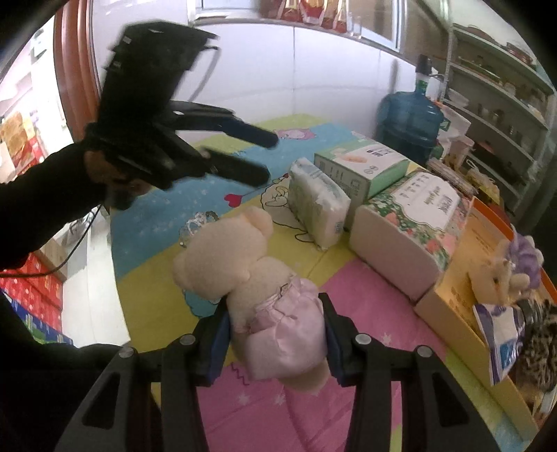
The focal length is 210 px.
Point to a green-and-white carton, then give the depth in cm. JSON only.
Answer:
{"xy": [362, 163], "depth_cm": 17.2}

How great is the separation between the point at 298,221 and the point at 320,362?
15.6 centimetres

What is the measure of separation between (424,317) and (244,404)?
0.15 m

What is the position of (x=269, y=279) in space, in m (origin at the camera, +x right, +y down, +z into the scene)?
(-0.003, 0.016, 0.097)

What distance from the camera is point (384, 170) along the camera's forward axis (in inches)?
6.47

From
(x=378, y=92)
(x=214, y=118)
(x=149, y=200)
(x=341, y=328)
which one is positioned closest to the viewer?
(x=341, y=328)

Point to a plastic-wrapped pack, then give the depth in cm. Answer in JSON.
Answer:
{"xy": [316, 205], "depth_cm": 17.4}

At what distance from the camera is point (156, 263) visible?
18.7cm

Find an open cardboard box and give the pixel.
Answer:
(452,298)

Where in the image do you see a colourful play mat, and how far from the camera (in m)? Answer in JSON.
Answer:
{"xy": [348, 278], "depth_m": 0.173}

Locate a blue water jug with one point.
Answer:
(407,118)

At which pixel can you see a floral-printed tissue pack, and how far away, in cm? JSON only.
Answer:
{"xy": [411, 222], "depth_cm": 13.5}

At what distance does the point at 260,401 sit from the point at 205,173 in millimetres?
158

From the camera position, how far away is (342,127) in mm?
422

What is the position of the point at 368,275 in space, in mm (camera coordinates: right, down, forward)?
(80, 28, 173)

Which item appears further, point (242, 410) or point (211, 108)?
point (211, 108)

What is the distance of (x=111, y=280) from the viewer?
1.03 m

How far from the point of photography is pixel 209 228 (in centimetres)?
10.0

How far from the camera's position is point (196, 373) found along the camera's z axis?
0.198 feet

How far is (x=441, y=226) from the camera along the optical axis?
0.13 metres

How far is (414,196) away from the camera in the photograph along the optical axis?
0.505ft

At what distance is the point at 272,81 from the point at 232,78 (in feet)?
0.36

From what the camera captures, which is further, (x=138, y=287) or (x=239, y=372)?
(x=138, y=287)
